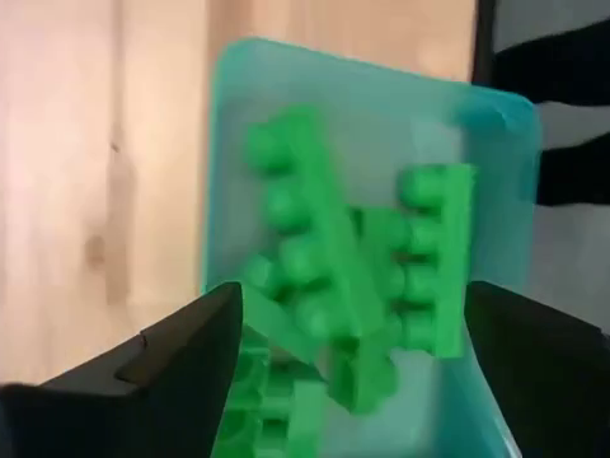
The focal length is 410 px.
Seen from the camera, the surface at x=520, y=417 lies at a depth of 8.2 centimeters.
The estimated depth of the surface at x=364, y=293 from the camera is 22.6 centimeters.
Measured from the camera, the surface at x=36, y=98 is 20.6 centimeters away.
